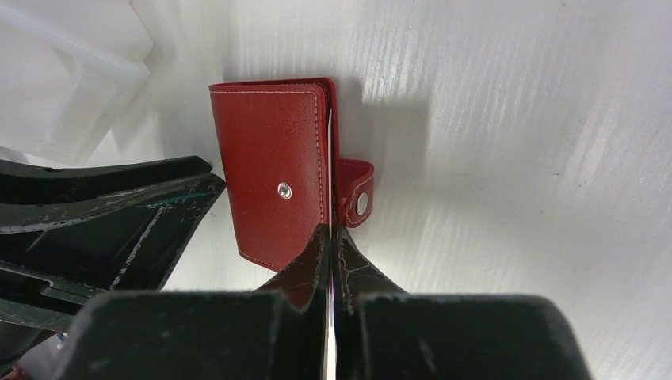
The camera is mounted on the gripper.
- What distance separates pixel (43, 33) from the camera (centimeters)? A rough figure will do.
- 16 centimeters
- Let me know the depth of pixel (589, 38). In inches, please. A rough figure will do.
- 5 inches
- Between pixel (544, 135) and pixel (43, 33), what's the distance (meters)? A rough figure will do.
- 0.23 meters
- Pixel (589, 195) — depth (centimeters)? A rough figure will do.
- 13 centimeters
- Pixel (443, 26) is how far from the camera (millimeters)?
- 136 millimeters
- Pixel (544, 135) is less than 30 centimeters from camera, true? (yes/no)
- Yes
